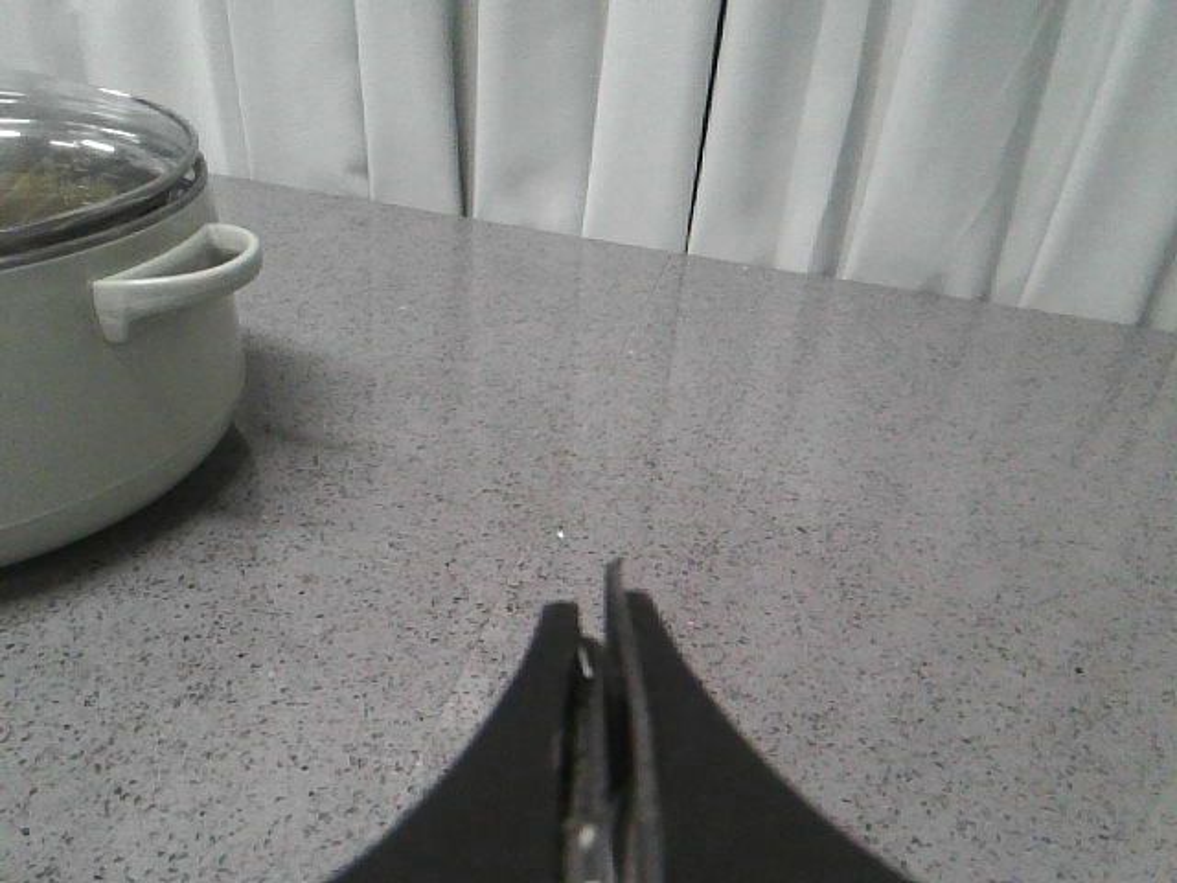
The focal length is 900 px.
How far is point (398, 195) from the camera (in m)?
0.80
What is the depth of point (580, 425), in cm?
50.6
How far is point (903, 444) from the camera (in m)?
0.52
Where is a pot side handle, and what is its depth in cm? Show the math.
Pixel: (137, 293)
Endpoints: (97, 319), (257, 239)
Span in pixels = √((257 - 97)² + (319 - 239)²) = 179 px
Physical span ≈ 7.0 cm
Depth = focal length × physical span / span in pixels = 900 × 7.0 / 179 = 35.2 cm
